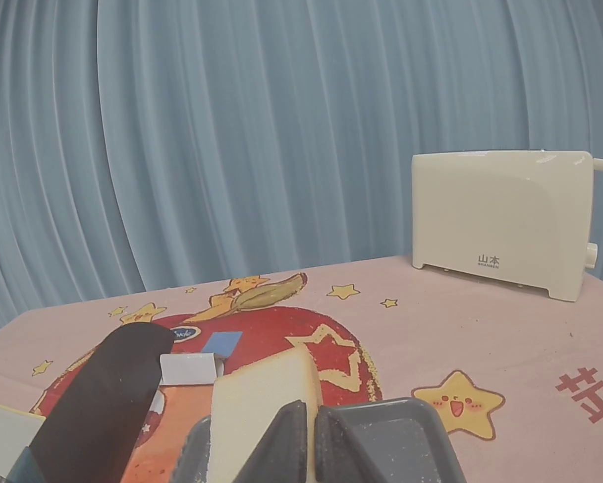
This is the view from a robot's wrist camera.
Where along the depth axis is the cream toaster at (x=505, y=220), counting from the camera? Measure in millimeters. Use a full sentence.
The distance from the camera to the cream toaster at (x=505, y=220) is 236 mm.

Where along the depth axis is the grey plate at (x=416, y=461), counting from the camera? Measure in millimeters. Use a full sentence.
The distance from the camera to the grey plate at (x=416, y=461) is 97 mm.

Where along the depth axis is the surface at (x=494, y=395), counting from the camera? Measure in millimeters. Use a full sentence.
The distance from the camera to the surface at (x=494, y=395) is 127 mm.

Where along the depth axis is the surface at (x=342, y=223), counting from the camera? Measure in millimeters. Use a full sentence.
The distance from the camera to the surface at (x=342, y=223) is 893 mm.

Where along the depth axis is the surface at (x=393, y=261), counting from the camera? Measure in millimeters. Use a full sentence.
The distance from the camera to the surface at (x=393, y=261) is 389 mm.

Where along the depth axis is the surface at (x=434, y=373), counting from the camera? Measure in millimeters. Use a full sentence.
The distance from the camera to the surface at (x=434, y=373) is 162 mm.

